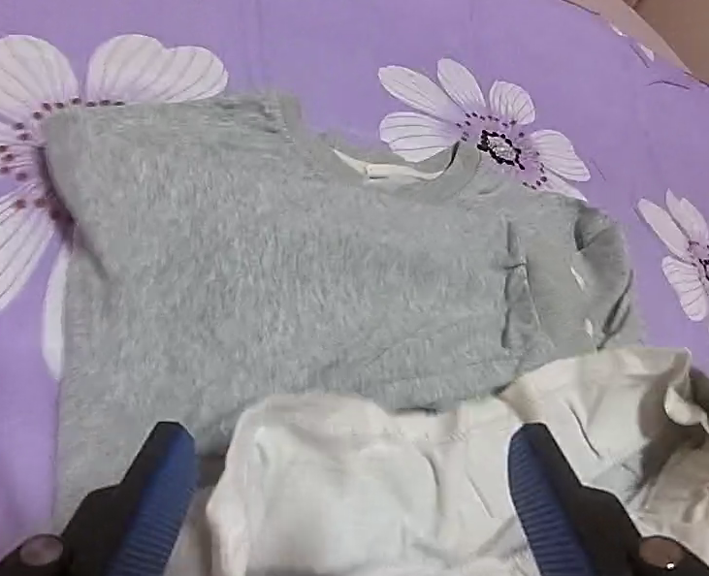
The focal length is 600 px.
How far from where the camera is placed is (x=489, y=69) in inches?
23.13

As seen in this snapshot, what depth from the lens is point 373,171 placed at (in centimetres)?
38.1

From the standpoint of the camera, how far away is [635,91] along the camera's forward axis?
69.4cm

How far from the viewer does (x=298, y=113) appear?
0.361 metres

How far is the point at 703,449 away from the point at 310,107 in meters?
0.334

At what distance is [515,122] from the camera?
539mm

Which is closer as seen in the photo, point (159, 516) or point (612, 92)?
point (159, 516)

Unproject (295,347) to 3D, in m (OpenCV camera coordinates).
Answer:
(-0.025, 0.025, 0.246)

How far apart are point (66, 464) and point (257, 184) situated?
168 millimetres

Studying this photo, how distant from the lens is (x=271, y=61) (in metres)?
0.413

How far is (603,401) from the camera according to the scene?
29.2cm

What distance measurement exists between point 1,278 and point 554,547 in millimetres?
229

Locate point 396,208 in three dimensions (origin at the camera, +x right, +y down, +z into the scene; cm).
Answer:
(2.4, -4.5, 33.7)

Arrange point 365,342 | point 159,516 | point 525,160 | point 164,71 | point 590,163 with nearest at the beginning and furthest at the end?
point 159,516
point 365,342
point 164,71
point 525,160
point 590,163

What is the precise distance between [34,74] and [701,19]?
166.4 centimetres

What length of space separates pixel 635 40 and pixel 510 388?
694 mm

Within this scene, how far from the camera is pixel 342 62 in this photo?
1.503ft

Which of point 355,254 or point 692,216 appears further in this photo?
point 692,216

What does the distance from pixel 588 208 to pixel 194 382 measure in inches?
13.40

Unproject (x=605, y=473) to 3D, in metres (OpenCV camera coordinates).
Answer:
(0.137, 0.102, 0.295)

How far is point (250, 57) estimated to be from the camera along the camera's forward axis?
1.330 feet

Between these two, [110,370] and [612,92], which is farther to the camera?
[612,92]

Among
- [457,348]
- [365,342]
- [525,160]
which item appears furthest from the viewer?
[525,160]
